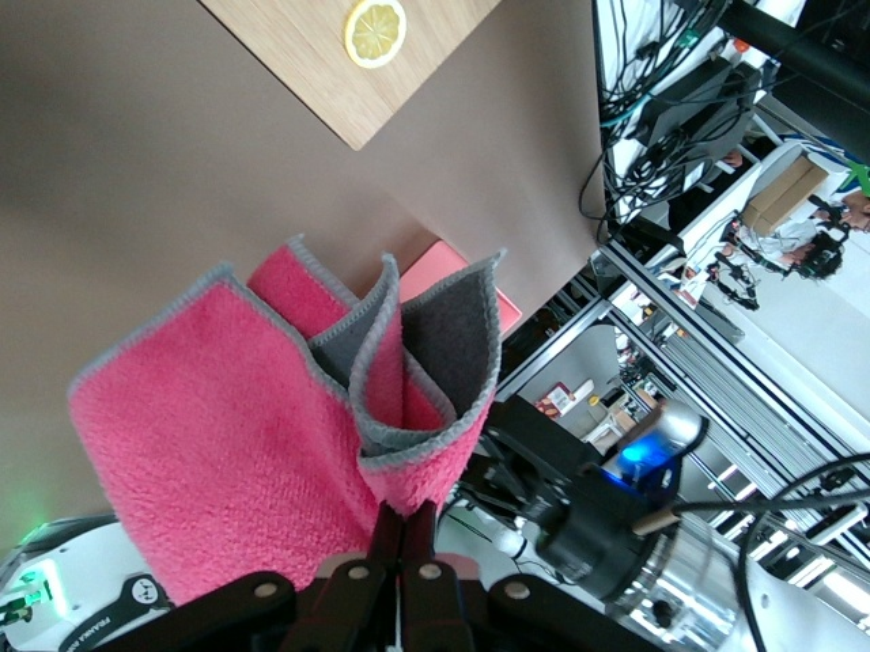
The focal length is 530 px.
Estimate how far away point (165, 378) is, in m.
0.191
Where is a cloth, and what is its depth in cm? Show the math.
Position in the image: (249, 428)
Opposite edges: (119, 512), (494, 285)
Size in the image = √((494 - 119)² + (512 - 285)²) = 438 px
True size ≈ 15.0 cm
Distance = focal length × true size / size in the image = 530 × 15.0 / 438 = 18.2 cm
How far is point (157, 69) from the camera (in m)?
0.372
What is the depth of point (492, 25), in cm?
56.7
